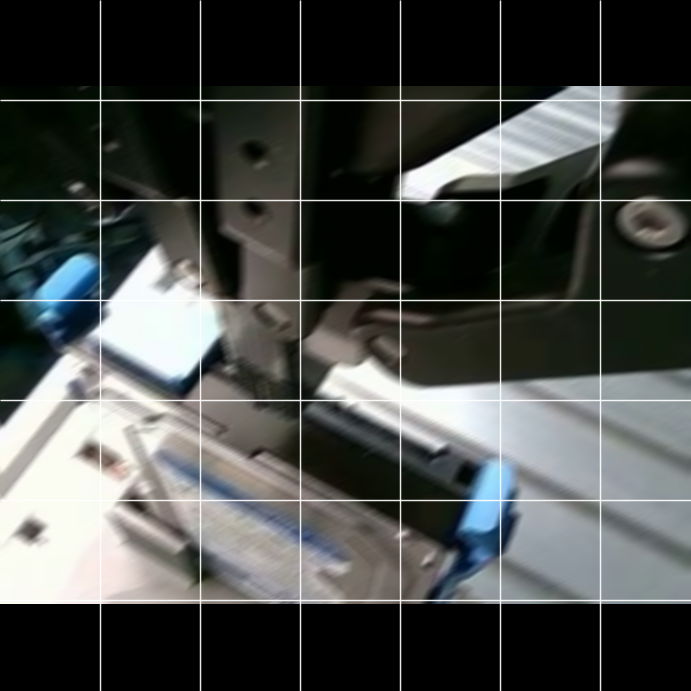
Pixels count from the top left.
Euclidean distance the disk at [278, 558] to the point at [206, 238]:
14 centimeters.
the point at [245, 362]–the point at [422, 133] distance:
8 centimeters.
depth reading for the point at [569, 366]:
10 centimeters.
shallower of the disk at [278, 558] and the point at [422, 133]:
The point at [422, 133].
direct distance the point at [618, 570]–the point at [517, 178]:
25 centimeters.
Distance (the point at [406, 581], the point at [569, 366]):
10 centimeters.
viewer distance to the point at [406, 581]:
18 centimeters.
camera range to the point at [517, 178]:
10 centimeters.
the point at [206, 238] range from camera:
12 centimeters.
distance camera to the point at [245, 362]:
15 centimeters.
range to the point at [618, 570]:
31 centimeters.
